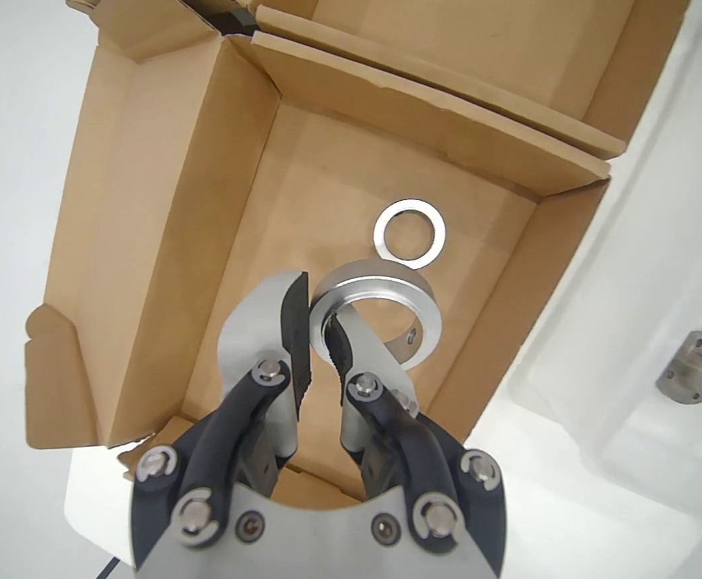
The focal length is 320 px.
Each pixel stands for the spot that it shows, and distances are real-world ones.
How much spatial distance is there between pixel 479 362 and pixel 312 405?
0.454 feet

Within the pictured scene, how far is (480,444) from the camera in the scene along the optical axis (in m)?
0.268

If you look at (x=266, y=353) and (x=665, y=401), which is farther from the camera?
(x=665, y=401)

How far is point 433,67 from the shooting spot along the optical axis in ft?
0.557

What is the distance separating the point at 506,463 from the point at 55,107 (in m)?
1.521

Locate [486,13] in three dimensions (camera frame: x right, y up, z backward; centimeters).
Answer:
(9.2, 18.7, -22.1)

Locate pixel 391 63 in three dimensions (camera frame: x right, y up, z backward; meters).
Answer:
(0.021, 0.118, -0.171)

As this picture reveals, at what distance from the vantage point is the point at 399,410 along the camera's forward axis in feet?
0.263

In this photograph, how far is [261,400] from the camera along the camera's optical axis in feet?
0.249

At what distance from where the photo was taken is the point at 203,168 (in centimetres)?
20.3

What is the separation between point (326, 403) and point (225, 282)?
0.136 meters

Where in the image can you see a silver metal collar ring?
(376, 278)

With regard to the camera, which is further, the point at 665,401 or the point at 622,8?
the point at 665,401

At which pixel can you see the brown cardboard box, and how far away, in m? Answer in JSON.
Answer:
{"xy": [167, 215], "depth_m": 0.195}

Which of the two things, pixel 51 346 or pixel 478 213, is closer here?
pixel 478 213

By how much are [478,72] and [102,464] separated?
506 millimetres

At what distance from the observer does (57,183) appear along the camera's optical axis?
0.988 m

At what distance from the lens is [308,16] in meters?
0.223

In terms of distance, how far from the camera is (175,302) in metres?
0.229
